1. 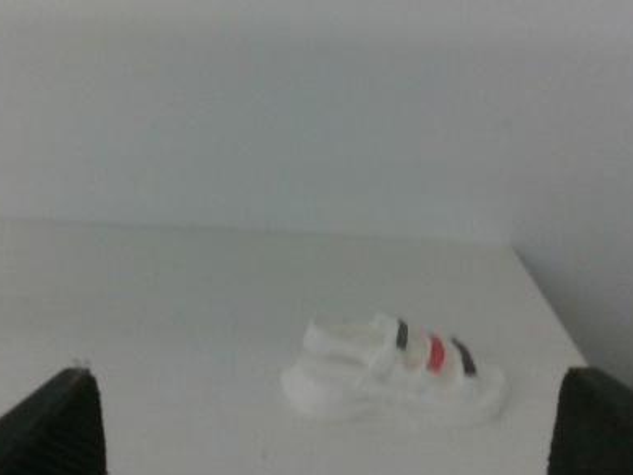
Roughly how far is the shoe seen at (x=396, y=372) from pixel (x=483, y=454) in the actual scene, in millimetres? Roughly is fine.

61

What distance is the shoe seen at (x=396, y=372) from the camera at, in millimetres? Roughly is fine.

406

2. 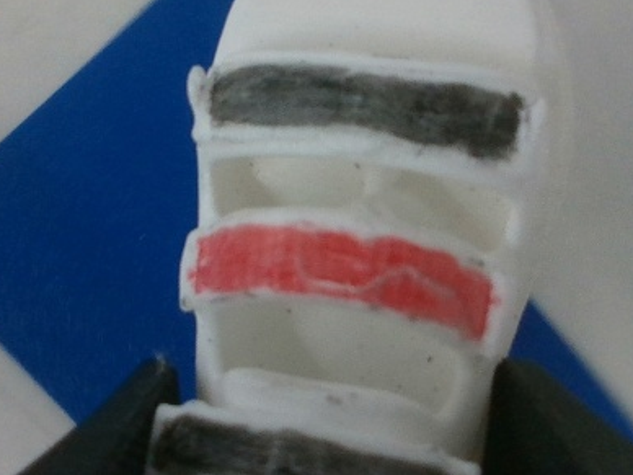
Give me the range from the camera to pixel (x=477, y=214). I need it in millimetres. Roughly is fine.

94

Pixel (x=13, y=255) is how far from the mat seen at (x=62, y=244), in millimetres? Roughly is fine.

11

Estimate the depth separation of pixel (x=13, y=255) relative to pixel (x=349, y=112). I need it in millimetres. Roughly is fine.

69

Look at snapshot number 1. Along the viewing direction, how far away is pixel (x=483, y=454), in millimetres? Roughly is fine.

399

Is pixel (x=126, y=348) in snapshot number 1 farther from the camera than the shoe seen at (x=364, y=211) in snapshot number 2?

yes

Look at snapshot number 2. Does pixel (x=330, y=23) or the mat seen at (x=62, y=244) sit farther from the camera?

mat seen at (x=62, y=244)

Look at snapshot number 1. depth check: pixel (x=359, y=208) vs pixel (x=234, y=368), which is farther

pixel (x=359, y=208)

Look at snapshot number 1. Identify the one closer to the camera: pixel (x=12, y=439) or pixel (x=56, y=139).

pixel (x=12, y=439)

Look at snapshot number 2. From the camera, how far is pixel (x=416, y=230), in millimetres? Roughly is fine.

88

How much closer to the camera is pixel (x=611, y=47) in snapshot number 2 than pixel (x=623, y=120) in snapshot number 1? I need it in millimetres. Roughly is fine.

452

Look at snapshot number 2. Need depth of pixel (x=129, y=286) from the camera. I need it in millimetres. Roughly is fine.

163

